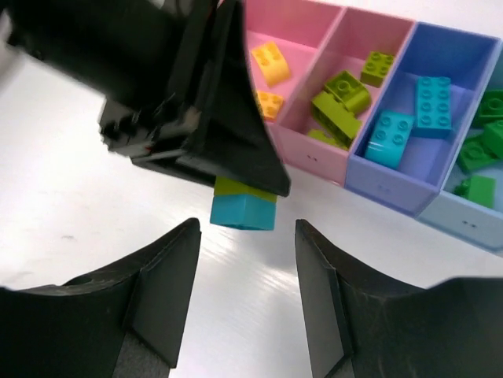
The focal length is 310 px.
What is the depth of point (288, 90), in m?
0.39
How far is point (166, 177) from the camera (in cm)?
37.8
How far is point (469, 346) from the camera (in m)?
0.03
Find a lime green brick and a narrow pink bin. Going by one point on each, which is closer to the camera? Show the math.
Lime green brick: at (225, 187), depth ≈ 20.4 cm
Narrow pink bin: at (360, 31), depth ≈ 34.6 cm
Compare the depths: 20.4 < 34.6
Closer to the camera: lime green brick
